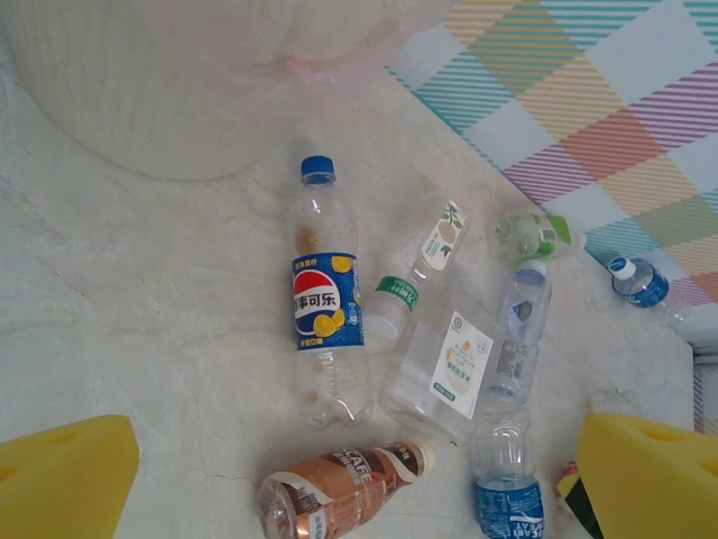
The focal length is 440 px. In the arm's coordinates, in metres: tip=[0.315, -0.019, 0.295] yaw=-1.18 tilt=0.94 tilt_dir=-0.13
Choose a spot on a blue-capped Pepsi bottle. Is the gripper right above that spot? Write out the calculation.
Blue-capped Pepsi bottle: at (332, 362)
Where the gripper would land: (135, 423)
Error right in the image: about 0.130 m
Error up in the image: about 0.046 m
Image right, in the arm's axes = (cos(yaw), sin(yaw)) = (cos(-1.18), sin(-1.18)) = (0.381, -0.925)
Image up, in the arm's axes = (-sin(yaw), cos(yaw)) = (0.925, 0.381)
Move = error right * image right + error up * image up = 0.130 * (0.381, -0.925) + 0.046 * (0.925, 0.381) = (0.092, -0.103) m
Target = tip + move = (0.315, -0.019) + (0.092, -0.103) = (0.407, -0.122) m
Distance to move = sqrt(0.092^2 + (-0.103)^2) = 0.138 m
Lined up (within 0.02 m)? 0.138 >= 0.02, so no
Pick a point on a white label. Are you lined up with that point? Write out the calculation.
White label: at (462, 362)
Where the gripper would land: (135, 423)
Error right in the image: about 0.274 m
Error up in the image: about 0.055 m
Image right, in the arm's axes = (cos(yaw), sin(yaw)) = (cos(-1.18), sin(-1.18)) = (0.381, -0.925)
Image up, in the arm's axes = (-sin(yaw), cos(yaw)) = (0.925, 0.381)
Move = error right * image right + error up * image up = 0.274 * (0.381, -0.925) + 0.055 * (0.925, 0.381) = (0.155, -0.232) m
Target = tip + move = (0.315, -0.019) + (0.155, -0.232) = (0.470, -0.251) m
Distance to move = sqrt(0.155^2 + (-0.232)^2) = 0.279 m
Lined up (within 0.02 m)? 0.279 >= 0.02, so no
